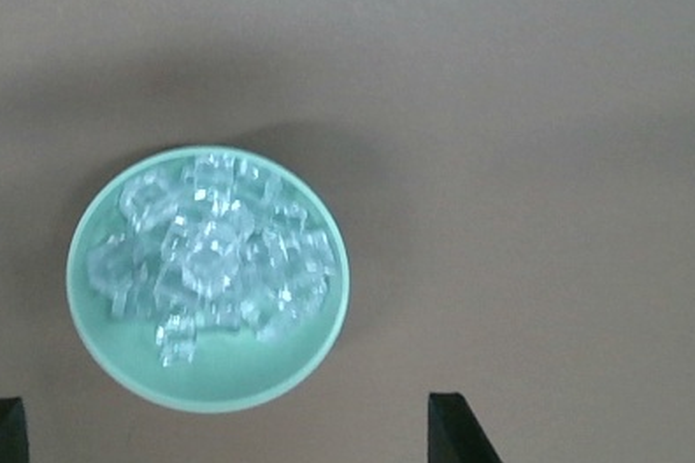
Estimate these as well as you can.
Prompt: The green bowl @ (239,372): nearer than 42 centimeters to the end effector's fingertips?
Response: yes

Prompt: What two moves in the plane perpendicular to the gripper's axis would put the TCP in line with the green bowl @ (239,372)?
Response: 0.5 centimeters to the left, 7.3 centimeters down

